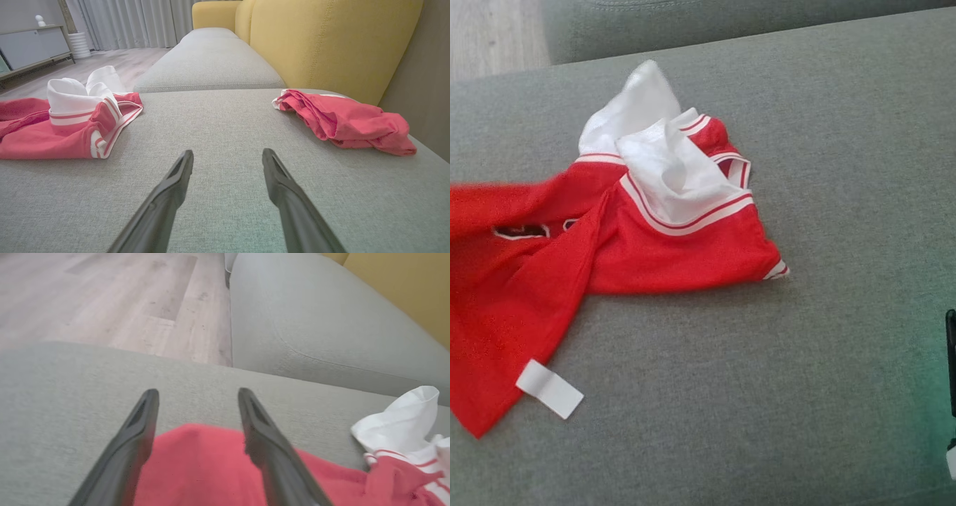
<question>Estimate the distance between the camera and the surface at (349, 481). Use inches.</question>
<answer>The surface at (349, 481) sits about 8.5 inches away.</answer>
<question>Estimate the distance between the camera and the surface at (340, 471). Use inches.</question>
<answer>The surface at (340, 471) sits about 8.6 inches away.</answer>
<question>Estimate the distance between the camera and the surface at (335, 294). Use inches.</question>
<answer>The surface at (335, 294) sits about 28.6 inches away.</answer>
